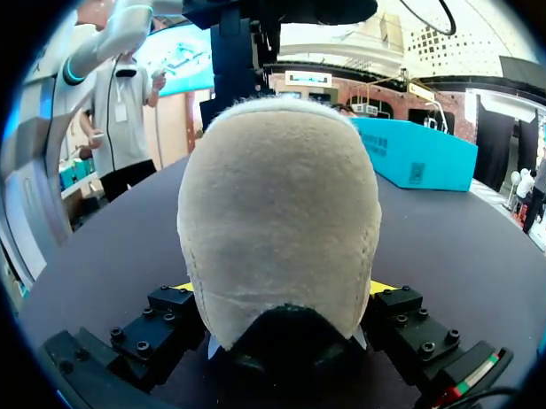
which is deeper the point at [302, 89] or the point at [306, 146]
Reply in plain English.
That would be the point at [302, 89].
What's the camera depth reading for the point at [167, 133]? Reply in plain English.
Around 3.42 m.
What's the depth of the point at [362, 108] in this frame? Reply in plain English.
4.41 m.
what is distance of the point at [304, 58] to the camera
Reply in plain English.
Roughly 4.89 m.
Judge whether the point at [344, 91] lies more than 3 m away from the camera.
yes
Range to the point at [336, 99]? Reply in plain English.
Around 5.46 m.
